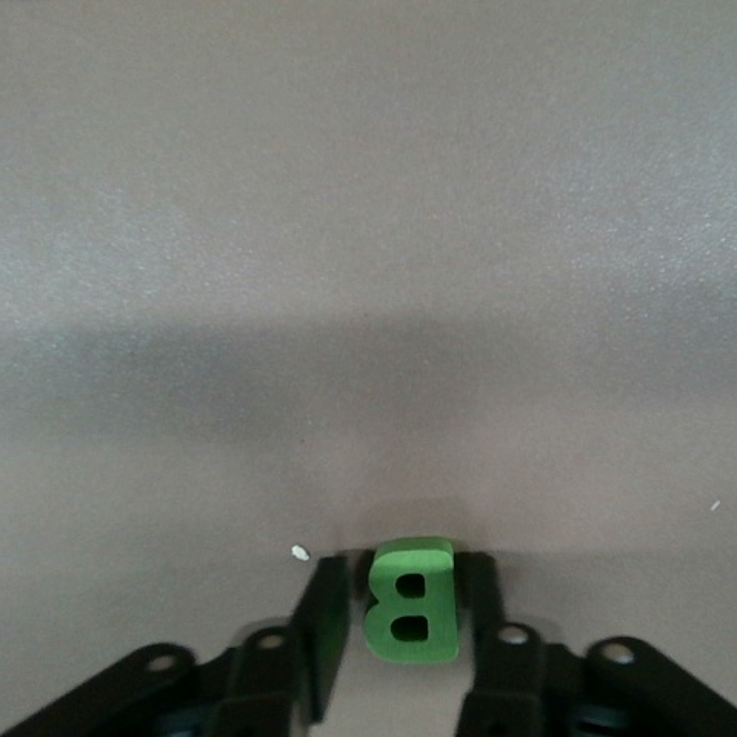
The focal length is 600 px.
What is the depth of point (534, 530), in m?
0.156
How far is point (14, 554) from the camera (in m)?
0.164
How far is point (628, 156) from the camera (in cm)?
14.4
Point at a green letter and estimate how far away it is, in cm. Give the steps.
Location: (413, 623)
Opposite edges: (411, 539), (411, 662)
Apparent size = 662 − 539 = 123 px
Actual size ≈ 3.2 cm
Depth = focal length × actual size / apparent size = 600 × 3.2 / 123 = 15.6 cm
